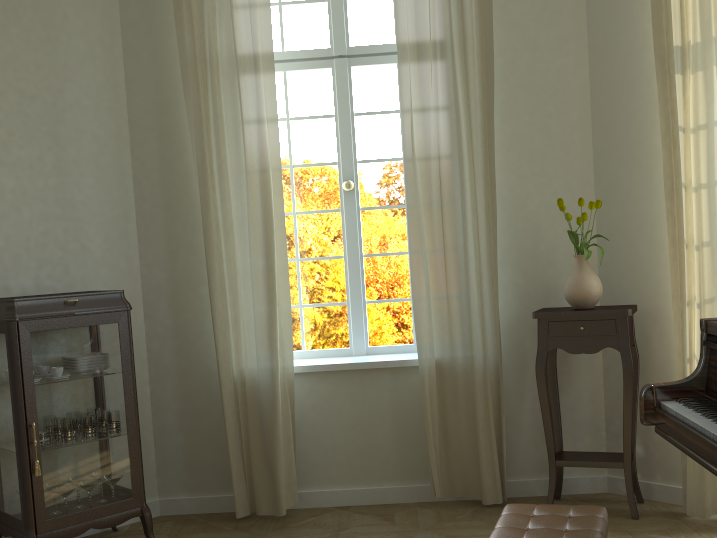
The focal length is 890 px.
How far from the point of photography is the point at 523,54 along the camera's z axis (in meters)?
5.14

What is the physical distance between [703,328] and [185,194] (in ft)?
10.1

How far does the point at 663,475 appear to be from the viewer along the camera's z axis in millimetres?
4891

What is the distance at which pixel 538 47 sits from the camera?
514 cm

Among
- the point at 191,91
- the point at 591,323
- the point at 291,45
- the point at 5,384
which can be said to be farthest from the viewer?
the point at 291,45

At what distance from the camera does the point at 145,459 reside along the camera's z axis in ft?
17.3

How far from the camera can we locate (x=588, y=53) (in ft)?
16.8

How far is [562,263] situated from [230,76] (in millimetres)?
2179

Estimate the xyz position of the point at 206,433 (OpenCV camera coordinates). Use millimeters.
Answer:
(-910, 985, 5281)

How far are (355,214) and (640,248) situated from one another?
1.70m

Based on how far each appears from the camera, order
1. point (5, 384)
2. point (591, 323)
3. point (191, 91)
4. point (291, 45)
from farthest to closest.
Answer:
point (291, 45) → point (191, 91) → point (591, 323) → point (5, 384)

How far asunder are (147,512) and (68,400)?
2.49 feet

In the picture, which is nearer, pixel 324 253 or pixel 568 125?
pixel 568 125

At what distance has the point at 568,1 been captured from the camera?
513 cm

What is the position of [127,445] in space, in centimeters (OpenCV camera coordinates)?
(-120, 92, 459)

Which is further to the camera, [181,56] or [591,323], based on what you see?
[181,56]

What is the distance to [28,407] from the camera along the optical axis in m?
4.25

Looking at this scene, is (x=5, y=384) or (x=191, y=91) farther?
(x=191, y=91)

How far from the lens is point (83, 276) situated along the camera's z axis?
5.05 m

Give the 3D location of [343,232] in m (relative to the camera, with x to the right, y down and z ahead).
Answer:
(-0.09, -0.22, 5.52)

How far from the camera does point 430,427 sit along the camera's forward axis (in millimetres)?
5005

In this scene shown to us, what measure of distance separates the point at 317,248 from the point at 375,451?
4.27 feet

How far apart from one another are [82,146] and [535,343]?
9.29 ft
